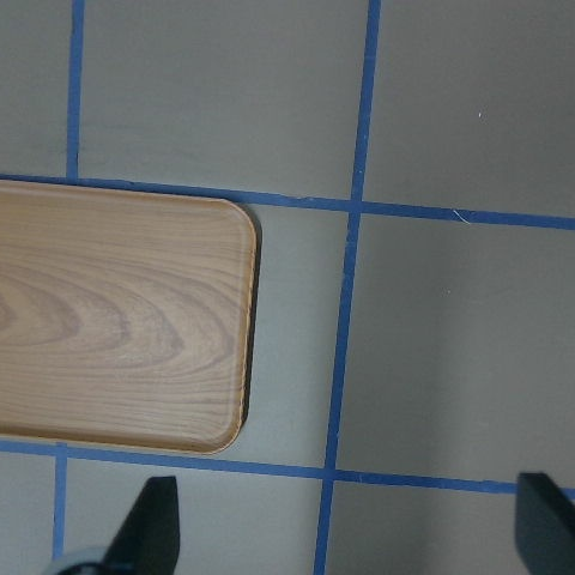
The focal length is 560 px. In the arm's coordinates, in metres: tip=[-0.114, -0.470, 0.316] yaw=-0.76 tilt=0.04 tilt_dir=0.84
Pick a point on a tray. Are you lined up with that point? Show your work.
Tray: at (82, 313)
Spot straight below the gripper: (318, 329)
Gap right in the image ≈ -0.206 m
Gap up in the image ≈ 0.018 m
Image right, in the arm's axes = (cos(yaw), sin(yaw)) = (cos(-0.76), sin(-0.76)) = (0.725, -0.689)
Image up, in the arm's axes = (-sin(yaw), cos(yaw)) = (0.689, 0.725)
Move = gap right · image right + gap up · image up = -0.206 · (0.725, -0.689) + 0.018 · (0.689, 0.725) = (-0.137, 0.155) m
Goal = tip + move = (-0.114, -0.470) + (-0.137, 0.155) = (-0.251, -0.315) m
Distance to move = √((-0.137)² + 0.155²) = 0.207 m
Lined up (within 0.02 m)? 0.207 ≥ 0.02, so no
